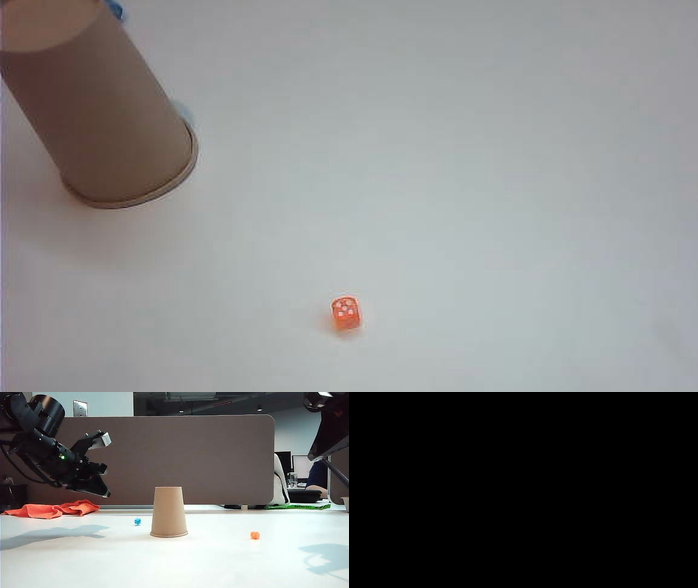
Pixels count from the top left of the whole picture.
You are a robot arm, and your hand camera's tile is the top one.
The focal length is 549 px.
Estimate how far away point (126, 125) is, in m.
0.271
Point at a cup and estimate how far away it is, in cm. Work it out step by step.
Pixel: (103, 110)
Edges: (30, 123), (142, 57)
Size in the image = √((142 - 30)² + (123 - 57)²) = 130 px
True size ≈ 6.1 cm
Depth = focal length · true size / size in the image = 549 · 6.1 / 130 = 25.8 cm
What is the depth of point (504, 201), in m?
0.304
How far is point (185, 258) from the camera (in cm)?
28.8
